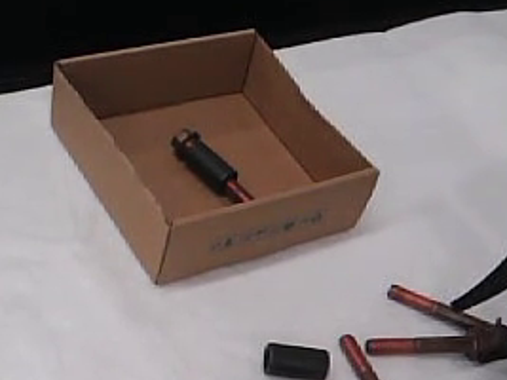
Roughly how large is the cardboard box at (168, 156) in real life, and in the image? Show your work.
Physical span ≈ 15.3 cm
Endpoints: (87, 179), (320, 114)
Apparent span = √((320 - 87)² + (179 - 114)²) = 242 px
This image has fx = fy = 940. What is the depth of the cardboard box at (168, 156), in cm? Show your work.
Distance from the camera = focal length × physical span / apparent span = 940 × 15.3 / 242 = 59.4 cm
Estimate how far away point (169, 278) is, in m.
0.526
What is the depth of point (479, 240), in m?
0.605
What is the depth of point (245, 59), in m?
0.628
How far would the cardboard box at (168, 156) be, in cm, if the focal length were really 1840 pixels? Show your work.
Distance from the camera = focal length × physical span / apparent span = 1840 × 15.3 / 242 = 116.3 cm
